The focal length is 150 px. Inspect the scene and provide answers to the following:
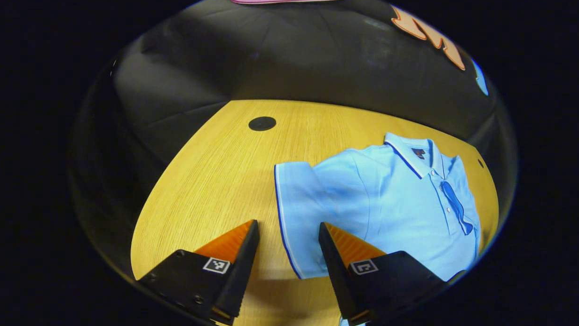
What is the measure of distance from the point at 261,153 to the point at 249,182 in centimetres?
5.6

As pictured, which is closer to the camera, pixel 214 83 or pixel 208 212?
pixel 208 212

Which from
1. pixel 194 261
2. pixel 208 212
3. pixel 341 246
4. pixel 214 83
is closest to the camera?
pixel 194 261

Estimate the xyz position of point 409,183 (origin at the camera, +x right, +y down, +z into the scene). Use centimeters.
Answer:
(18.0, 3.4, 17.0)

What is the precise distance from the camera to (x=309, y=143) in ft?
0.746

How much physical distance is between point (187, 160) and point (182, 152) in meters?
0.033

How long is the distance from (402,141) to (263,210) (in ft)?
0.972

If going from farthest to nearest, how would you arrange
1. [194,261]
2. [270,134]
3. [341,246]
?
[270,134], [341,246], [194,261]

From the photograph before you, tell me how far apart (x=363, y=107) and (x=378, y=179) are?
253 millimetres

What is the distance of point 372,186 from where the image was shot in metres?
0.171

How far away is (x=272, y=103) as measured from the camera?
34.0 cm

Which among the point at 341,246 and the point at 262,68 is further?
the point at 262,68

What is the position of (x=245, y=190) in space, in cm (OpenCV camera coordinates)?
(-5.1, 3.6, 16.5)

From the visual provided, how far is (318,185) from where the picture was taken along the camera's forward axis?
0.557 feet

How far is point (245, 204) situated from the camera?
15.4 centimetres

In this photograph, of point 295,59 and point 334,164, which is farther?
point 295,59

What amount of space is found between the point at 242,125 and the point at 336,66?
25.1cm

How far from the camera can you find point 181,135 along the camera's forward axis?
0.398 meters

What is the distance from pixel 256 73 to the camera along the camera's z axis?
29.2 centimetres

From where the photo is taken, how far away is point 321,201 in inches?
6.12

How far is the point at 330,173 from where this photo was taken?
0.609 feet

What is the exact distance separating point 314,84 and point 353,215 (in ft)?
1.040

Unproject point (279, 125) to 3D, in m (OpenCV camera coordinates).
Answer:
(-0.018, -0.076, 0.262)
